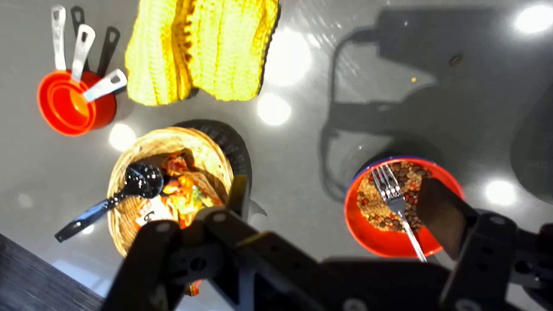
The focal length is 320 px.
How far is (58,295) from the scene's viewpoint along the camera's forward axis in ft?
5.535

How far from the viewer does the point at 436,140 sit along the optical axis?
40.4 centimetres

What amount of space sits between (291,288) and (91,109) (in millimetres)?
439

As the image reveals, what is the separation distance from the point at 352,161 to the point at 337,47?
15.0cm

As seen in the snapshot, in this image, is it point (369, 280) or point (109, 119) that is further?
point (109, 119)

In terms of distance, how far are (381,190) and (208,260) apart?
34.3 cm

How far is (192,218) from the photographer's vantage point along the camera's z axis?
0.414 meters

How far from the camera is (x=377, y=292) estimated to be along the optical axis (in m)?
0.083

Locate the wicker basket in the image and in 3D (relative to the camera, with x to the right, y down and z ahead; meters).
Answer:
(144,148), at (-0.175, -0.009, 0.420)

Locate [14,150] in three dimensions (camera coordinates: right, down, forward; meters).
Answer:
(-0.432, -0.007, 0.523)

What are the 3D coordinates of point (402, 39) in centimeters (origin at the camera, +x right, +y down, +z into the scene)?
(14.9, -13.8, 37.6)

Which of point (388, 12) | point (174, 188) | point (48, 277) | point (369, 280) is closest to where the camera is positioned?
point (369, 280)

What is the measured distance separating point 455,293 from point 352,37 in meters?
0.361

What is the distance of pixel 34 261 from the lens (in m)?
1.656

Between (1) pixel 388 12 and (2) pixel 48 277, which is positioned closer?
(1) pixel 388 12

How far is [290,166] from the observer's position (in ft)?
1.466

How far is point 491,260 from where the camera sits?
8.8 cm

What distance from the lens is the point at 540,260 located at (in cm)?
11.1
